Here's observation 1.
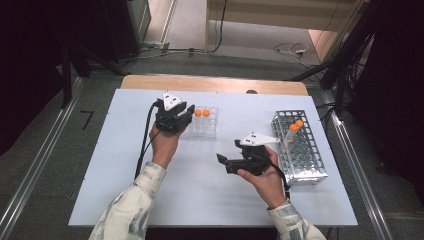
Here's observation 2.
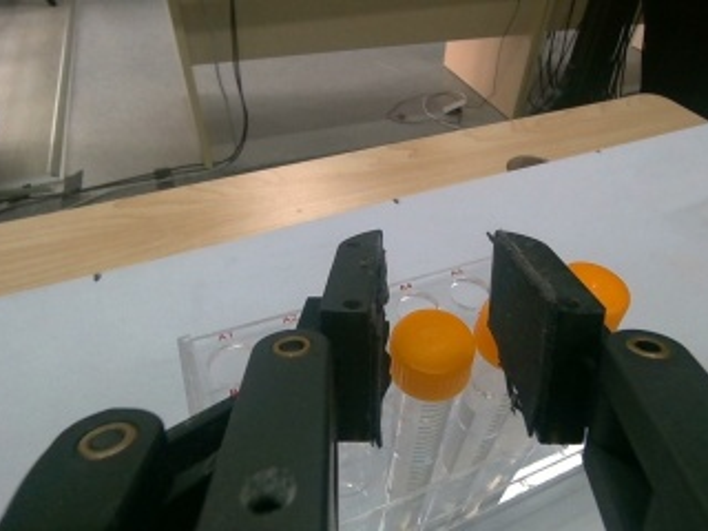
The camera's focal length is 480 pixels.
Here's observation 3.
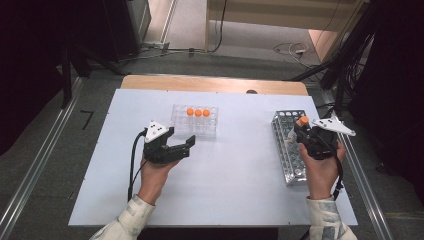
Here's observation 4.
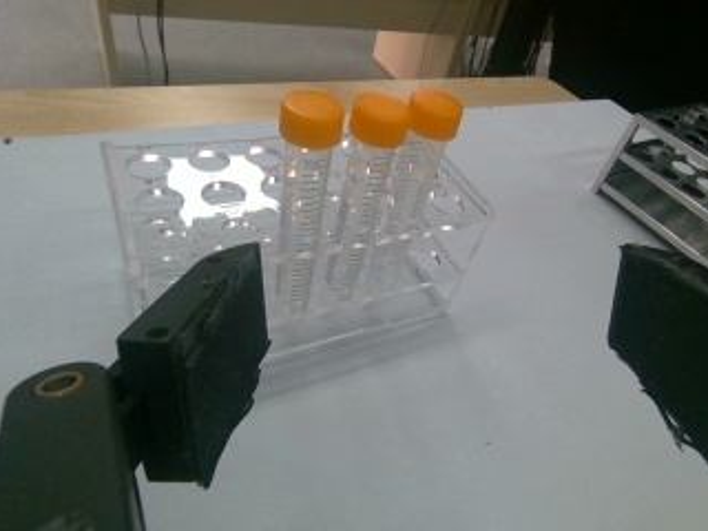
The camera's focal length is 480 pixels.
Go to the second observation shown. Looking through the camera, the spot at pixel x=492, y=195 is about 0.358 m away.
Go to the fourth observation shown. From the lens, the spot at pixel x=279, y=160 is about 0.222 m away.
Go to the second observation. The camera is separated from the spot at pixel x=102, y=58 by 2.196 m.
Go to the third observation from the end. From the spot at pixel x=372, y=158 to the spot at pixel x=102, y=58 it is 2.254 m.
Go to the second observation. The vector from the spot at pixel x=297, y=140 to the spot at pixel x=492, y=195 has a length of 1.428 m.
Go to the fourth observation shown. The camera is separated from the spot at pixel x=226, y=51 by 2.037 m.
